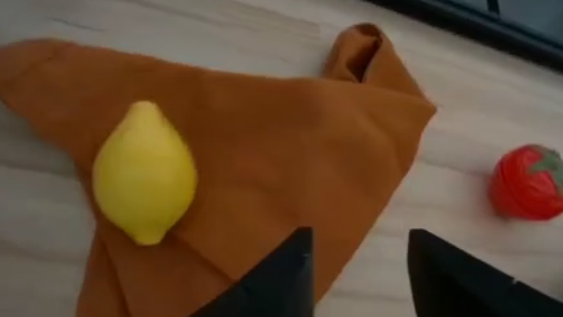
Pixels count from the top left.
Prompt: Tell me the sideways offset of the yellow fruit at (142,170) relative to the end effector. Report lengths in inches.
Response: left by 3.5 in

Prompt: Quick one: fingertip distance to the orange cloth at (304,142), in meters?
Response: 0.110 m

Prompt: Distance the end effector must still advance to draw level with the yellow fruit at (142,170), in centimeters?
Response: 7.5 cm

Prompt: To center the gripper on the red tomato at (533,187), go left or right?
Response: right

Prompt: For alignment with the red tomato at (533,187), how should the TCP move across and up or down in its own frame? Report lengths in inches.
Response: right by 5.1 in, down by 1.7 in

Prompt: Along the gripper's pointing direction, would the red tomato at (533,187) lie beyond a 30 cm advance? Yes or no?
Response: no

